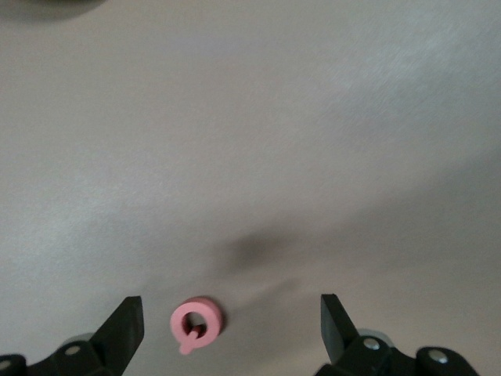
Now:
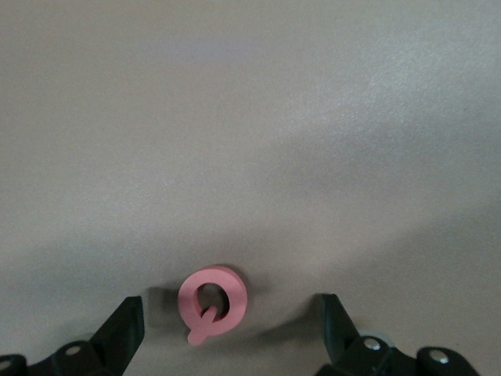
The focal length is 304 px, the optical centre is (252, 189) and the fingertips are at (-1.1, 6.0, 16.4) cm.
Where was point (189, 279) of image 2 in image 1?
[178, 309]
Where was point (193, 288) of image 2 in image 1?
[181, 315]
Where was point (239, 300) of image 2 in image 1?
[214, 323]
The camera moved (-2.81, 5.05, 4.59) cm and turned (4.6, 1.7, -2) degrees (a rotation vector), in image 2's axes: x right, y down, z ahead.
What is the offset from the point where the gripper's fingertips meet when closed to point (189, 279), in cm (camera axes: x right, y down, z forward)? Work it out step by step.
In image 1: (178, 309)
Lens distortion: small
Corrected for the turn = (178, 309) rotated by (-4.6, -1.7, 2) degrees = (161, 336)
Disparity in y = 336 - 279 = 57 px
Pixels from centre = 336 - 189 = 147 px
Depth = (focal length * move down - pixels from centre * move ahead) / disparity = (304 * 5.05 - 147 * 4.59) / 57 = (1535.2 - 674.73) / 57 = 860.47 / 57 = 15.1 cm
Right of the camera = (x - centre x) * depth / focal length = (189 - 252) * 15.1 / 304 = -3.1 cm
Down from the camera = (y - centre y) * depth / focal length = (279 - 189) * 15.1 / 304 = 4.5 cm
Offset = (right, down, depth) - fingertips = (-3.1, 4.5, 15.1) - (-1.1, 6.0, 16.4) = (-2.0, -1.5, -1.3) cm
Is that point where the fingertips would close? maybe
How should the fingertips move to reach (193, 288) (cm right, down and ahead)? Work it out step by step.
In image 1: (181, 315)
Lens distortion: small
Corrected for the turn = (181, 315) rotated by (-4.6, -1.7, 2) degrees = (164, 343)
Disparity in y = 343 - 288 = 55 px
Pixels from centre = 343 - 189 = 154 px
Depth = (focal length * move down - pixels from centre * move ahead) / disparity = (304 * 5.05 - 154 * 4.59) / 55 = (1535.2 - 706.86) / 55 = 828.34 / 55 = 15.1 cm
Right of the camera = (x - centre x) * depth / focal length = (193 - 252) * 15.1 / 304 = -2.9 cm
Down from the camera = (y - centre y) * depth / focal length = (288 - 189) * 15.1 / 304 = 4.9 cm
Offset = (right, down, depth) - fingertips = (-2.9, 4.9, 15.1) - (-1.1, 6.0, 16.4) = (-1.8, -1.1, -1.3) cm
Is that point where the fingertips would close? maybe
